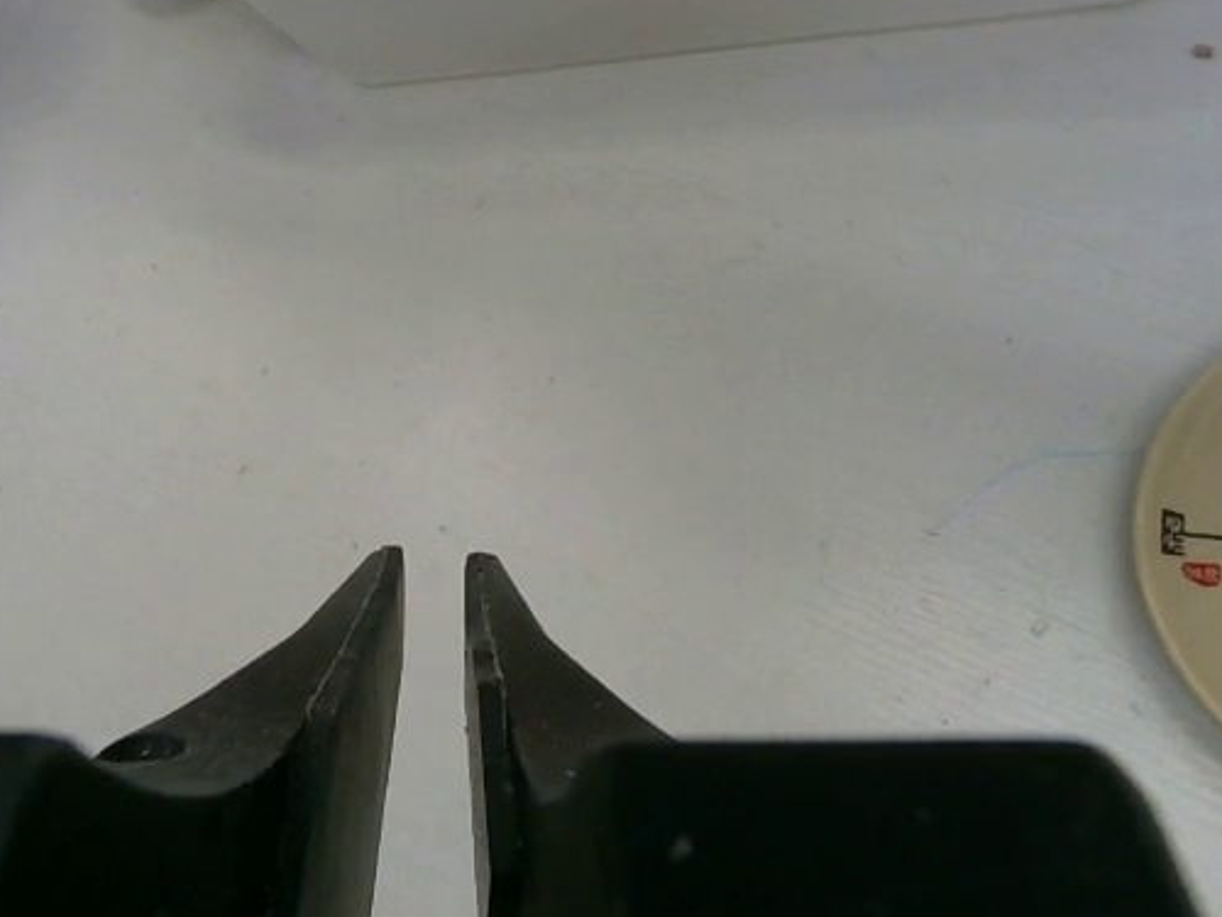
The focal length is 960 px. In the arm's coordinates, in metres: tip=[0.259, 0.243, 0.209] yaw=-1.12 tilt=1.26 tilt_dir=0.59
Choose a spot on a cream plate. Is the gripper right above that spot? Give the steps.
Cream plate: pixel (1215, 568)
Where the gripper would land: (678, 701)
Error right in the image ≈ 0.153 m
Error up in the image ≈ 0.030 m
Image right, in the arm's axes = (cos(yaw), sin(yaw)) = (cos(-1.12), sin(-1.12)) = (0.436, -0.900)
Image up, in the arm's axes = (-sin(yaw), cos(yaw)) = (0.900, 0.436)
Move = error right × image right + error up × image up = 0.153 × (0.436, -0.900) + 0.030 × (0.900, 0.436) = (0.094, -0.125) m
New position = tip + move = (0.259, 0.243) + (0.094, -0.125) = (0.353, 0.118) m
Distance to move = √(0.094² + (-0.125)²) = 0.156 m
Lined up (within 0.02 m)? 0.156 ≥ 0.02, so no
